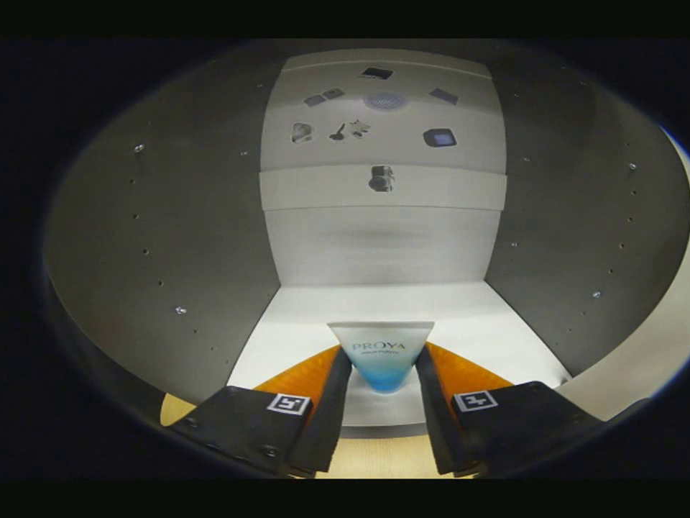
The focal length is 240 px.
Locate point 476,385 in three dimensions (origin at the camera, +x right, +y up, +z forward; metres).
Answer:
(0.054, -0.063, 0.075)

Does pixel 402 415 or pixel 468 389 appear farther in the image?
pixel 402 415

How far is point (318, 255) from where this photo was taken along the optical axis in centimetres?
36.7

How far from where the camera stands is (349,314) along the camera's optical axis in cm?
31.3

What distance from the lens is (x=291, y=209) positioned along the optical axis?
0.336 metres

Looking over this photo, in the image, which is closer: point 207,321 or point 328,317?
point 207,321

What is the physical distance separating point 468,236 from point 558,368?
0.868 ft

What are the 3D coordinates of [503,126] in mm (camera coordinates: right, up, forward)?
(233, 245, 249)

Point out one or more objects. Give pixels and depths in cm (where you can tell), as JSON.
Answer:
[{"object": "tube", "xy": [382, 356]}, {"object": "square black-and-white marker", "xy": [289, 403], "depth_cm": 7.0}]

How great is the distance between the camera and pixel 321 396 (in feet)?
0.273

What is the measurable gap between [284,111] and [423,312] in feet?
1.301

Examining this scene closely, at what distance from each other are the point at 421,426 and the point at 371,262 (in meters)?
0.274

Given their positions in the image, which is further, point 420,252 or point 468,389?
point 420,252

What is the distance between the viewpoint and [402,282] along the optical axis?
1.256 feet

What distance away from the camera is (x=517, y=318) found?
0.858 feet

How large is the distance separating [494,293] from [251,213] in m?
0.400

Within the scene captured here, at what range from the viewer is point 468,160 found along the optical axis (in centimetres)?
28.5

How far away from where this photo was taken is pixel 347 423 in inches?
6.33
